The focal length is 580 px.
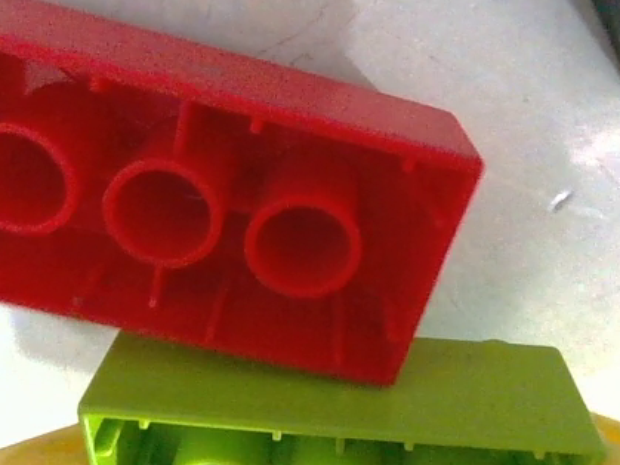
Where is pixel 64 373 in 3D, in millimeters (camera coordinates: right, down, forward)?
(-44, 25, 104)

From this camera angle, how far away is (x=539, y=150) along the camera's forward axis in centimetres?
8.2

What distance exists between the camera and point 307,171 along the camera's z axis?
0.222 ft

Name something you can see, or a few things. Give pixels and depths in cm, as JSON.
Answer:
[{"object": "upturned lime-green brick", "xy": [338, 462], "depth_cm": 7.6}, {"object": "upturned red brick", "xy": [173, 212], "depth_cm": 7.0}]

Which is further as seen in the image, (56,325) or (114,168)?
(56,325)

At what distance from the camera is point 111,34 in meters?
0.067

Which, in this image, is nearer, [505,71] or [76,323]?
[505,71]

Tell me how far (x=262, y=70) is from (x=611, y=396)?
8.4cm

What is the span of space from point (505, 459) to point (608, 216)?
40 mm

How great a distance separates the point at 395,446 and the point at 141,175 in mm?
51

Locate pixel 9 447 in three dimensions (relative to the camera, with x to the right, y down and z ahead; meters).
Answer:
(-0.040, 0.029, 0.079)

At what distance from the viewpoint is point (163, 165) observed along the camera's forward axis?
0.205 ft

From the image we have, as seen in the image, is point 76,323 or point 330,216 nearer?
point 330,216

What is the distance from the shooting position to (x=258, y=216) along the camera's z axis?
6.4 centimetres

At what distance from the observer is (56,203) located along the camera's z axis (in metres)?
0.067

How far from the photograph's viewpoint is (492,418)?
73mm

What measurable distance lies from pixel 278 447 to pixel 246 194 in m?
0.038

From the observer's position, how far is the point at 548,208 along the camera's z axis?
8.6 cm
